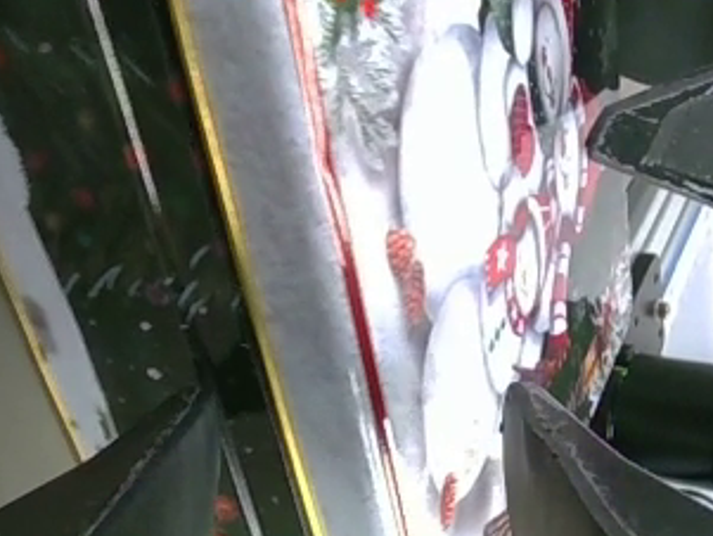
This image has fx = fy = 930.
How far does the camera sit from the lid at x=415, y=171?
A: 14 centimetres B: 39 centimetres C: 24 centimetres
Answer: A
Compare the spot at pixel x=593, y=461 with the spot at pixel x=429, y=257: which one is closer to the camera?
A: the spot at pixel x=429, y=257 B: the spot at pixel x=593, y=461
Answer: B
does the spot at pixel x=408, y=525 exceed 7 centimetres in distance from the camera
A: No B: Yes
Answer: B
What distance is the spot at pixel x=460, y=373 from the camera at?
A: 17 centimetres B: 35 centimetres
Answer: A
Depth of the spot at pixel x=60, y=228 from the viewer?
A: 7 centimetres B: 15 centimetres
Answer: B
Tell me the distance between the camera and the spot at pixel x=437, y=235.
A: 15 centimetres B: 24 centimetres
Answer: A
